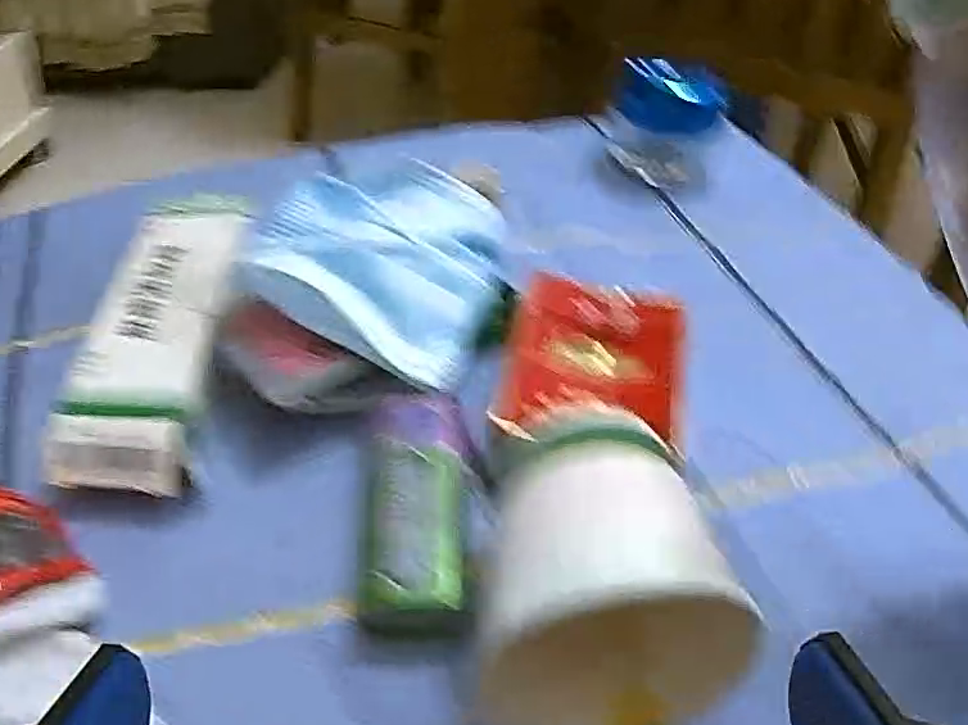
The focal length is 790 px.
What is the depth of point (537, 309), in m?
0.294
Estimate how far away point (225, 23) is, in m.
1.423
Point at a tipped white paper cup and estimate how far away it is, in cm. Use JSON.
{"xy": [615, 571], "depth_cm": 16.3}
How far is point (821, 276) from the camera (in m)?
0.361
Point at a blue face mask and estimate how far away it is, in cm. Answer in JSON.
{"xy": [384, 263], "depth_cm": 27.3}
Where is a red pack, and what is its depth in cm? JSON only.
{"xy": [596, 347], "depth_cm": 28.5}
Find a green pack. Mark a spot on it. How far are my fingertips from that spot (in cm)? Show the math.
Where the fingertips would meet: pixel (463, 633), depth ≈ 13.1 cm
Green pack: pixel (416, 520), depth ≈ 22.4 cm
Ahead = object depth - fingertip depth = 22.4 - 13.1 = 9.3 cm
Right of the fingertips ≈ -1.4 cm
Down from the fingertips ≈ -0.9 cm
Total distance = sqrt(ahead^2 + right^2 + down^2) = sqrt(9.3^2 + (-1.4)^2 + (-0.9)^2) = 9.4 cm
